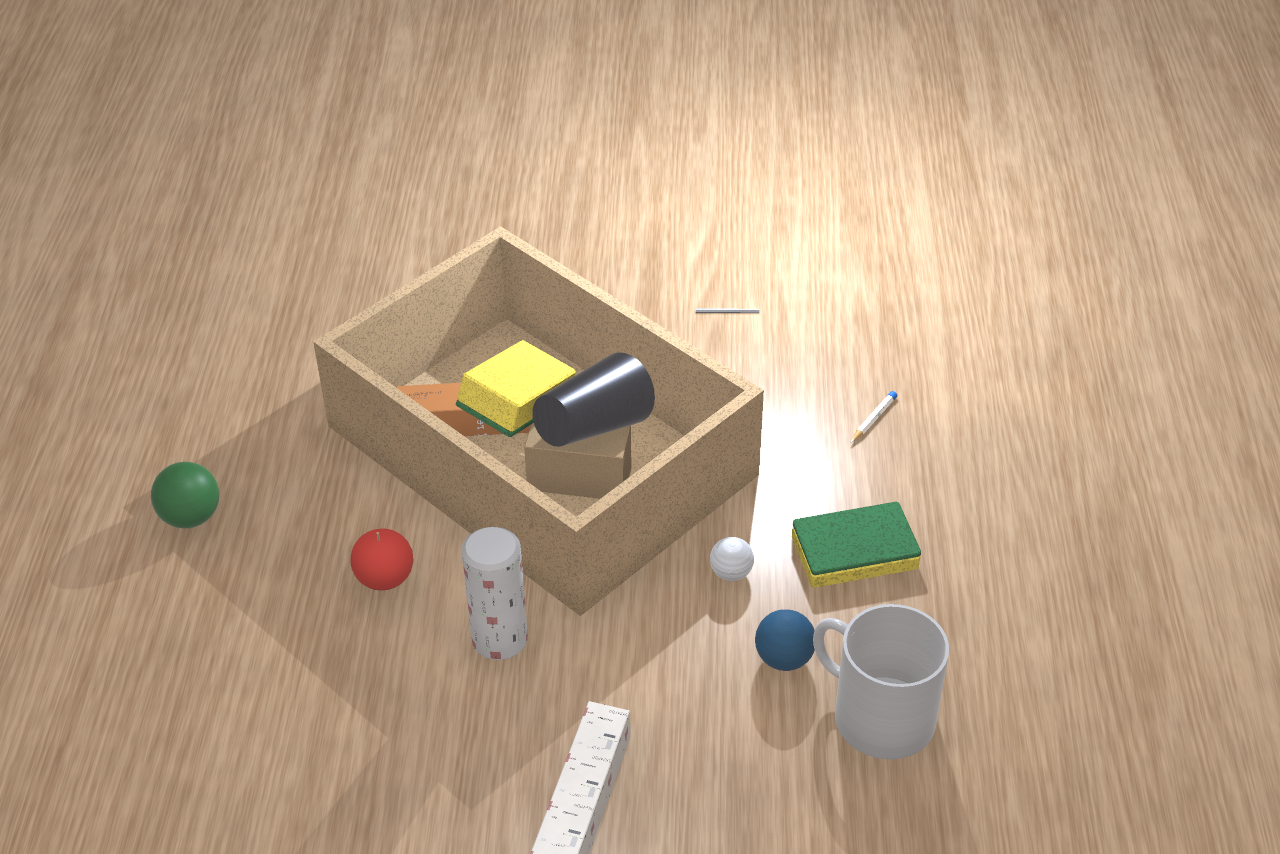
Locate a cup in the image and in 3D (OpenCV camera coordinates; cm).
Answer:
(595, 401), at (-4.3, -2.5, 176.8)

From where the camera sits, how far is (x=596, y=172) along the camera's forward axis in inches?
88.39

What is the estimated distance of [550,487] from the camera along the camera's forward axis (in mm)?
1843

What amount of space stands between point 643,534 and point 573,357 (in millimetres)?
306

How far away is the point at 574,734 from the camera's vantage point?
1.638 m

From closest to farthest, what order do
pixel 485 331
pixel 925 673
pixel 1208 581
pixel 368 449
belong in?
pixel 925 673 < pixel 1208 581 < pixel 368 449 < pixel 485 331

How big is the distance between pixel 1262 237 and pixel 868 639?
2.773 feet

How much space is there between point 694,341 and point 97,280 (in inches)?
27.52

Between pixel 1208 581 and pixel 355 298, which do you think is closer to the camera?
pixel 1208 581

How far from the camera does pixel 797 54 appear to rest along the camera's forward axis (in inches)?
95.70

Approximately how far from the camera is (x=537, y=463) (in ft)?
5.975

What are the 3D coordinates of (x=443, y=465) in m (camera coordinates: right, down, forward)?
(-0.193, 0.038, 1.777)

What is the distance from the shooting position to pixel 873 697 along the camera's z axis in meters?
1.561

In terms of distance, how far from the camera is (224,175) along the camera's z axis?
7.371ft

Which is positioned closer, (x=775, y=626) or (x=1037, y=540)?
(x=775, y=626)

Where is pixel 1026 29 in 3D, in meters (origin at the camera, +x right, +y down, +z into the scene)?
(0.527, -0.542, 2.470)

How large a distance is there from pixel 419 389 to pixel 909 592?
1.811 feet

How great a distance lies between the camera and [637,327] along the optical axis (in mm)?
1863
